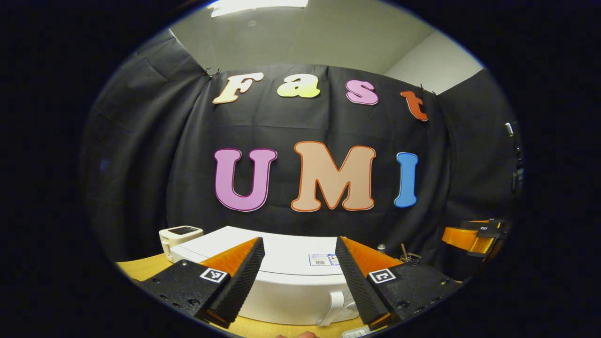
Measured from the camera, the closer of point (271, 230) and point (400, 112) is point (271, 230).
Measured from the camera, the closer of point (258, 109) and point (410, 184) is point (410, 184).
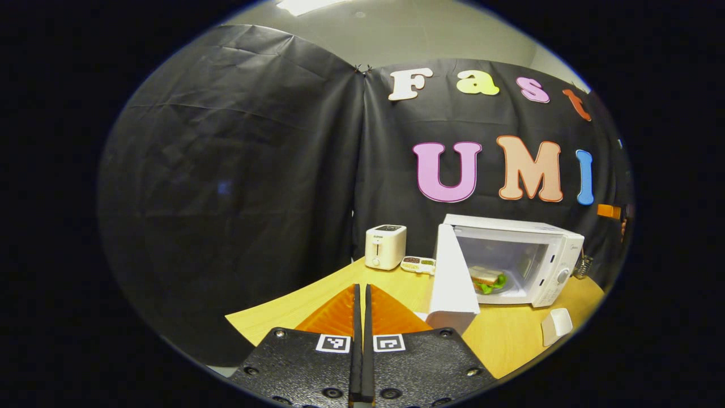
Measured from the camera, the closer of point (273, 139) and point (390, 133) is point (273, 139).
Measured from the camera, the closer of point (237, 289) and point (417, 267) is point (237, 289).
